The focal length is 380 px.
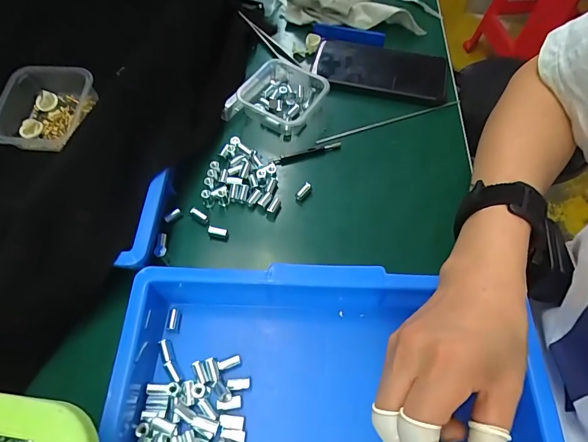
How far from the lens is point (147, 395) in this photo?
0.914 ft

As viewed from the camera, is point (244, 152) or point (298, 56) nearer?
point (244, 152)

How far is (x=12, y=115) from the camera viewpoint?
0.35 metres

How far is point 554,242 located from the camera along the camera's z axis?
0.859 ft

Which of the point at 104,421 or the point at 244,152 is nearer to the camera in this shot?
the point at 104,421

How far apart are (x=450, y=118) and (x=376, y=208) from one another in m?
0.15

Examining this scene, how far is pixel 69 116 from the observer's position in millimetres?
361

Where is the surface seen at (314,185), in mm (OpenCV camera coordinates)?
(20, -36, 381)

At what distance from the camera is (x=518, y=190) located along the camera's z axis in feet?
0.89

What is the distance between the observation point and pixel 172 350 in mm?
298

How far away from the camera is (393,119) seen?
1.393ft

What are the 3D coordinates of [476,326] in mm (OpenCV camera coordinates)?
(97, 56, 202)

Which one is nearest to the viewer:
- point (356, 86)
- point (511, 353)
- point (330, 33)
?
point (511, 353)

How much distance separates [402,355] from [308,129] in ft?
0.93

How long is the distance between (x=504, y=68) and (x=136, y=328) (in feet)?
2.88

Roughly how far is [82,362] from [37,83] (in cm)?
26.3

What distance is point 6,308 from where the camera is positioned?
0.31m

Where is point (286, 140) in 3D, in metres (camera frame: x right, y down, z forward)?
(-0.008, -0.089, 0.422)

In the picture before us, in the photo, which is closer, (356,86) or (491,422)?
(491,422)

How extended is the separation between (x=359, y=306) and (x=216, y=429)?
0.14 m

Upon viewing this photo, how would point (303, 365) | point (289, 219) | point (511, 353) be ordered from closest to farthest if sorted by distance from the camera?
point (511, 353), point (303, 365), point (289, 219)

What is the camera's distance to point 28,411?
0.650 feet

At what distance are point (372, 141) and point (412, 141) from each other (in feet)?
0.14
